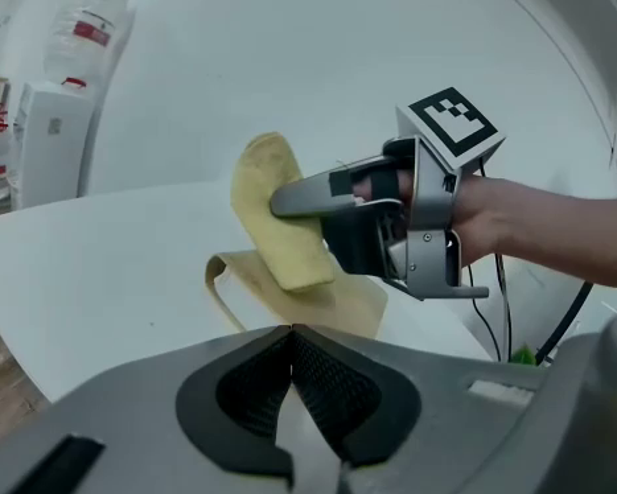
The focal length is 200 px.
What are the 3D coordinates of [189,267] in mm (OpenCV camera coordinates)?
(-139, 27, 214)

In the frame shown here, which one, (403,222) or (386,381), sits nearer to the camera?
(386,381)

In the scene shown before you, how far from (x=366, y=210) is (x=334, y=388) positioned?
112 millimetres

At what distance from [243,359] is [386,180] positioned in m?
0.135

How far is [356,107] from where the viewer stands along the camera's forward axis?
497mm

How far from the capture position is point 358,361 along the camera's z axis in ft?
0.233

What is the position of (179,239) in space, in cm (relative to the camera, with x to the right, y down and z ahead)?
(-17.7, -0.7, 24.3)

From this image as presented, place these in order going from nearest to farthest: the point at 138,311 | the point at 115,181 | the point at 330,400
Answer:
1. the point at 330,400
2. the point at 138,311
3. the point at 115,181

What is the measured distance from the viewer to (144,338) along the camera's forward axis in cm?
12.0

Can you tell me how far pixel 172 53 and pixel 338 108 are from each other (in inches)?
25.31

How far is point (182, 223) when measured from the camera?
278 mm

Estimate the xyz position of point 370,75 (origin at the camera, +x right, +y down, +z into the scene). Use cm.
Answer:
(19.6, -50.1, 45.8)

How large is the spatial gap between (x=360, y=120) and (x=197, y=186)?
19.39 inches

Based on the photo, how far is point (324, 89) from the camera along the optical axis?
0.480 metres

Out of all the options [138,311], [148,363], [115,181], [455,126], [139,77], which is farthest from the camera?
[115,181]

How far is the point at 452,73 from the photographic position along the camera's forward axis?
432mm

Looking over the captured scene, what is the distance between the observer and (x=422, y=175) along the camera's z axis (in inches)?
4.34

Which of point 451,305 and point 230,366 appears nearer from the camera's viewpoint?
point 230,366

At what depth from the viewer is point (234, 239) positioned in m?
0.330

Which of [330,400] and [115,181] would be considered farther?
[115,181]

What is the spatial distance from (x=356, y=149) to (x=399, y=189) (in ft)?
1.590

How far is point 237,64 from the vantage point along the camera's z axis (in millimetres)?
449

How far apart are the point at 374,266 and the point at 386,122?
538 mm
